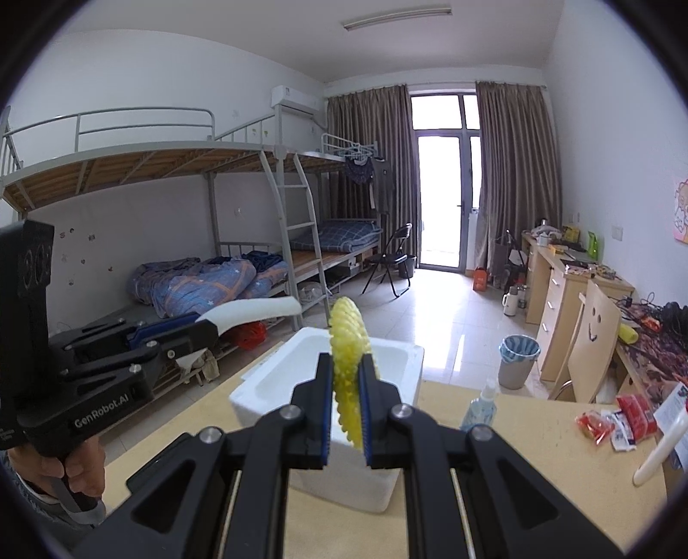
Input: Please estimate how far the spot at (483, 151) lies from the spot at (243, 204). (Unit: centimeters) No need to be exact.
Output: 300 centimeters
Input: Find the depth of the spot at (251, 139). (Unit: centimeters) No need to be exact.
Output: 244 centimeters
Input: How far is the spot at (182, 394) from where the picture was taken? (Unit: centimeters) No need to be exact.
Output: 138 centimeters
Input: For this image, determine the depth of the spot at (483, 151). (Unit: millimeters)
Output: 2657 millimeters
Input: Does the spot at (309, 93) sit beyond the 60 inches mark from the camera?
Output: yes
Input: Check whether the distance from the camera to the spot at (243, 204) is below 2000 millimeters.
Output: no
